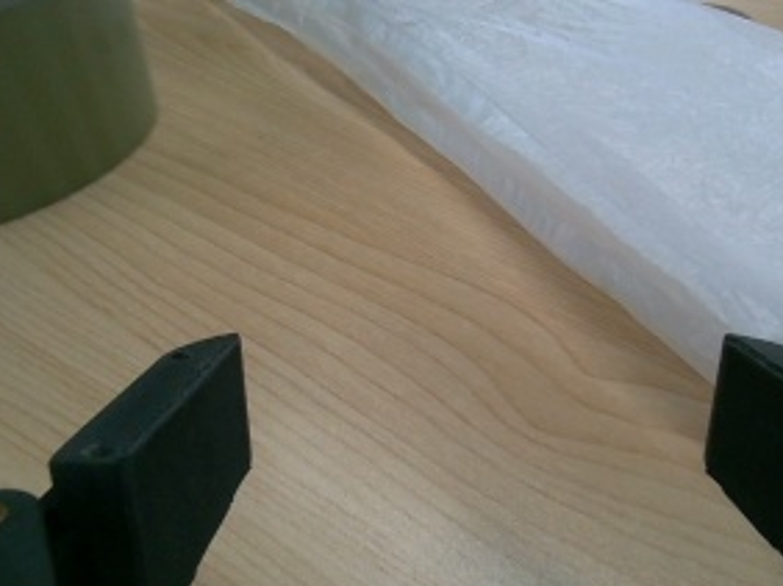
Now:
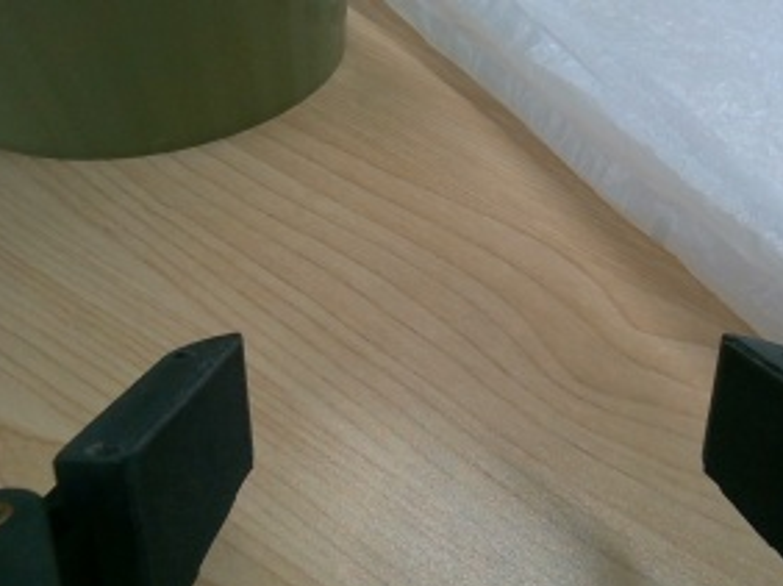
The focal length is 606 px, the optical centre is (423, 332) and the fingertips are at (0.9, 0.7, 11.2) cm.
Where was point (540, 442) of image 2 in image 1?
[496, 485]
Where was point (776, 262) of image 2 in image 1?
[701, 306]
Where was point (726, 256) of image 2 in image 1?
[661, 302]
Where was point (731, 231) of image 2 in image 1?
[663, 279]
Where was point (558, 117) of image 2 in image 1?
[511, 183]
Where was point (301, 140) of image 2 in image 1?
[280, 217]
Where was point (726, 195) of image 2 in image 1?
[656, 247]
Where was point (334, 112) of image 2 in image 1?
[312, 189]
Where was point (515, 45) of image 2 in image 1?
[470, 119]
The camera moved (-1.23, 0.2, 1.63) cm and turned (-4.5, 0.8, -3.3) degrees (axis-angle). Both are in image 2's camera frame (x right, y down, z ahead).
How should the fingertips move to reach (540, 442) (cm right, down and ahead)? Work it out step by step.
Match in image 1: (496, 485)
Lens distortion: small
Corrected for the turn = (496, 485) rotated by (4.5, -0.8, 3.3) degrees = (479, 439)
Shift in x = 479 - 540 = -61 px
Pixels from centre = 479 - 423 = 56 px
Depth = (focal length · move right - pixels from centre · move ahead) / shift = (606 · (-1.23) - 56 · 1.63) / (-61) = (-745.38 - 91.28) / (-61) = -836.66 / (-61) = 13.7 cm
Right of the camera = (x - centre x) · depth / focal length = (540 - 423) · 13.7 / 606 = 2.6 cm
Down from the camera = (y - centre y) · depth / focal length = (442 - 332) · 13.7 / 606 = 2.5 cm
Offset = (right, down, depth) - fingertips = (2.6, 2.5, 13.7) - (0.9, 0.7, 11.2) = (1.7, 1.8, 2.5) cm
Would closing now pinch that exact spot? no
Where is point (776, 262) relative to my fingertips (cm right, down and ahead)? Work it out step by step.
Match in image 1: (701, 306)
Lens distortion: small
Corrected for the turn = (701, 306) rotated by (4.5, -0.8, 3.3) degrees = (695, 274)
Shift in x = 695 - 776 = -81 px
Pixels from centre = 695 - 423 = 272 px
Depth = (focal length · move right - pixels from centre · move ahead) / shift = (606 · (-1.23) - 272 · 1.63) / (-81) = (-745.38 - 443.36) / (-81) = -1188.74 / (-81) = 14.7 cm
Right of the camera = (x - centre x) · depth / focal length = (776 - 423) · 14.7 / 606 = 8.6 cm
Down from the camera = (y - centre y) · depth / focal length = (262 - 332) · 14.7 / 606 = -1.7 cm
Offset = (right, down, depth) - fingertips = (8.6, -1.7, 14.7) - (0.9, 0.7, 11.2) = (7.7, -2.4, 3.5) cm
Would closing now pinch that exact spot? no
